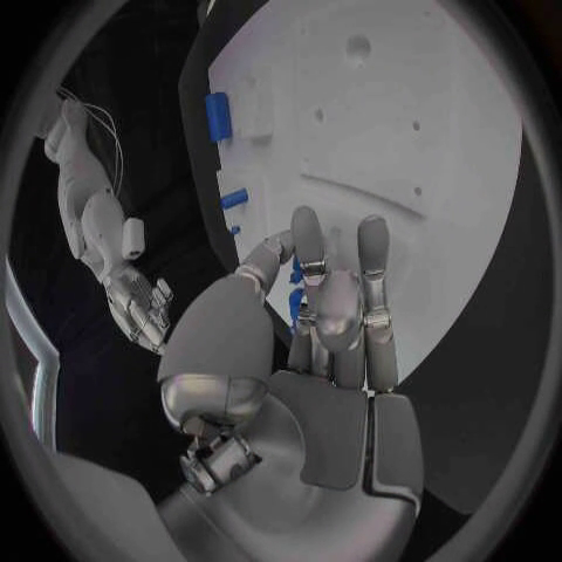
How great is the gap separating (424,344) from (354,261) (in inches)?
3.22

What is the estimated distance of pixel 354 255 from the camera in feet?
0.393

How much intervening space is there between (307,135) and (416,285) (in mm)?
118

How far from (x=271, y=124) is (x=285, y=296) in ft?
0.639

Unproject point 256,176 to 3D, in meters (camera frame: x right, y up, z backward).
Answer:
(-0.033, 0.101, -0.173)

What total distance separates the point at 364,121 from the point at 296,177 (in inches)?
2.84

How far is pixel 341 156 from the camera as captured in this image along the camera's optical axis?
9.1 cm

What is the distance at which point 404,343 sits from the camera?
0.112m

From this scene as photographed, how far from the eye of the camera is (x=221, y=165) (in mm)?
238

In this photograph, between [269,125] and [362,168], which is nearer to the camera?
[362,168]

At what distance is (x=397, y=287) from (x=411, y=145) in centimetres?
7.6

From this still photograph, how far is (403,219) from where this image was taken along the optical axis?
0.079 metres

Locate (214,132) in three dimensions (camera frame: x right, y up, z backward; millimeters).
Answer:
(-95, 163, -169)

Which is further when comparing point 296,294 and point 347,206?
point 296,294

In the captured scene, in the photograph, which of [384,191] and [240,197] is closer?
[384,191]

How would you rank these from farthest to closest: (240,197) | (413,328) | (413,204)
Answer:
1. (240,197)
2. (413,328)
3. (413,204)

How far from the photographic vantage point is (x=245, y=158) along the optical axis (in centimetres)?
18.0

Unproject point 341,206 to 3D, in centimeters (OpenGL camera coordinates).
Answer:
(4.3, 4.5, -11.1)

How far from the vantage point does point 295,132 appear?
4.32 inches

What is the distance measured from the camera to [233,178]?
0.704ft

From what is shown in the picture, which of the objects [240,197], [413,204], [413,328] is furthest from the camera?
[240,197]

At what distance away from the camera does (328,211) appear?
12.2 cm

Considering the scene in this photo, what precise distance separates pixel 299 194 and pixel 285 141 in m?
0.042
